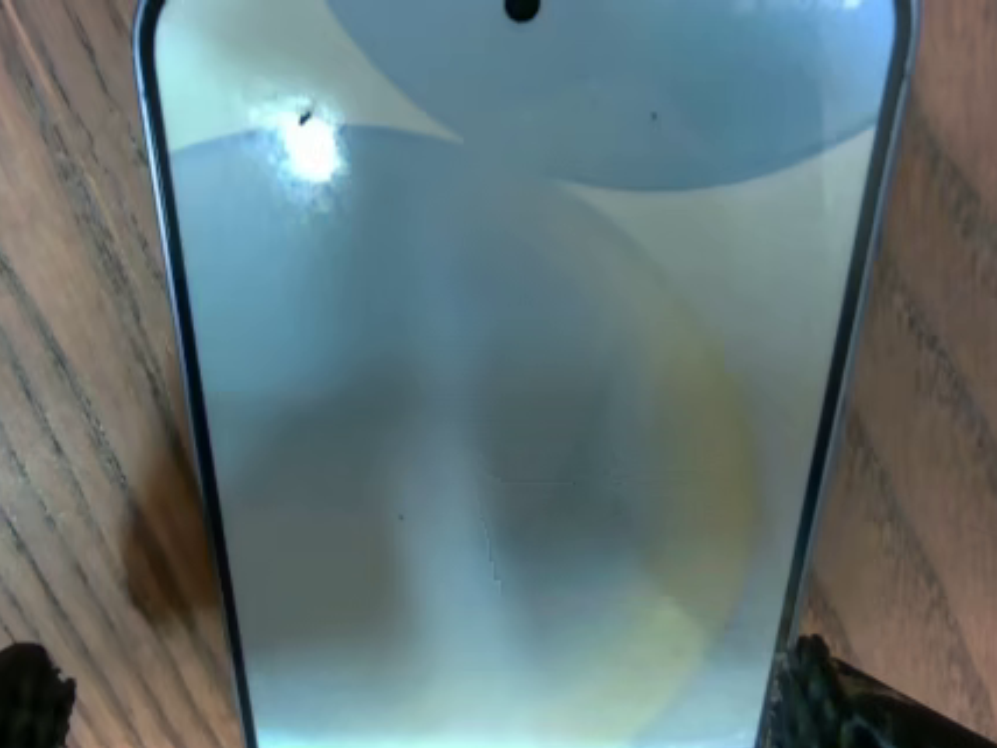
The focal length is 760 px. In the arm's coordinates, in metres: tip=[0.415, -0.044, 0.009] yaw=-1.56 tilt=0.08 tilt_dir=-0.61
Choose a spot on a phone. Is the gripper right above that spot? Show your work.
Phone: at (522, 420)
Spot straight below the gripper: (420, 669)
Gap right in the picture: about 0.011 m
Gap up in the picture: about 0.036 m
Picture right, in the arm's axes = (cos(yaw), sin(yaw)) = (cos(-1.56), sin(-1.56)) = (0.011, -1.000)
Picture up, in the arm's axes = (-sin(yaw), cos(yaw)) = (1.000, 0.011)
Move = gap right * picture right + gap up * picture up = 0.011 * (0.011, -1.000) + 0.036 * (1.000, 0.011) = (0.036, -0.011) m
Goal = tip + move = (0.415, -0.044) + (0.036, -0.011) = (0.451, -0.055) m
Distance to move = sqrt(0.036^2 + (-0.011)^2) = 0.038 m
Lined up (within 0.02 m)? 0.038 >= 0.02, so no
